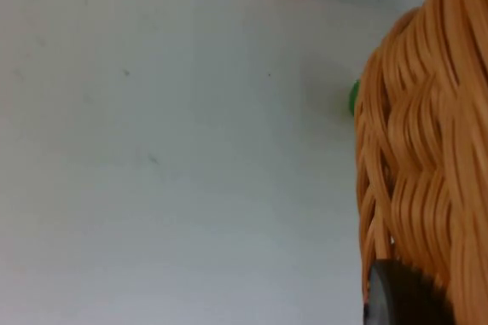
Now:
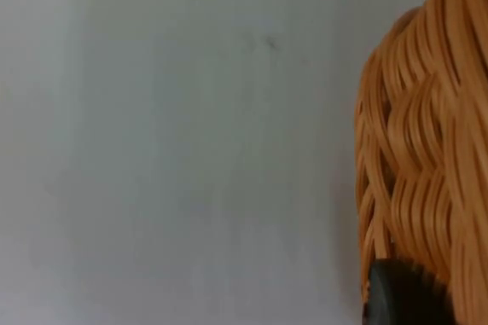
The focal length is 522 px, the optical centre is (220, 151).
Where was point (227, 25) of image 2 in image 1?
[126, 138]
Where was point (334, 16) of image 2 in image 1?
[201, 138]
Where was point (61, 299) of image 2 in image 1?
out of view
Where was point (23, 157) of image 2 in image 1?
out of view
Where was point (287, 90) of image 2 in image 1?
[162, 185]
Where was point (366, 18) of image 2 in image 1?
[224, 142]
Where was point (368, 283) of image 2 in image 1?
on the gripper
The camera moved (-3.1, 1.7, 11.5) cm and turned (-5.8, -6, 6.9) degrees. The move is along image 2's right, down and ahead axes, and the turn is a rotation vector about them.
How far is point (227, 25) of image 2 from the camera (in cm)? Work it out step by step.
Match in image 1: (126, 138)
Lens distortion: small
With the camera's turn undone = (126, 138) rotated by (5.8, 6, -6.9) degrees = (177, 94)
Parallax in y = 94 - 25 = 69 px
Pixels from centre = 94 - 151 = -57 px
Depth = (focal length * move down - pixels from centre * move ahead) / parallax = (522 * 1.7 - (-57) * 11.5) / 69 = (887.4 - (-655.5)) / 69 = 1542.9 / 69 = 22.4 cm
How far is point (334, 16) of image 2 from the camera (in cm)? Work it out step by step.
Match in image 1: (201, 138)
Lens distortion: small
With the camera's turn undone = (201, 138) rotated by (5.8, 6, -6.9) degrees = (251, 84)
Parallax in x = 251 - 334 = -83 px
Pixels from centre = 251 - 220 = 31 px
Depth = (focal length * move right - pixels from centre * move ahead) / parallax = (522 * (-3.1) - 31 * 11.5) / (-83) = (-1618.2 - 356.5) / (-83) = -1974.7 / (-83) = 23.8 cm
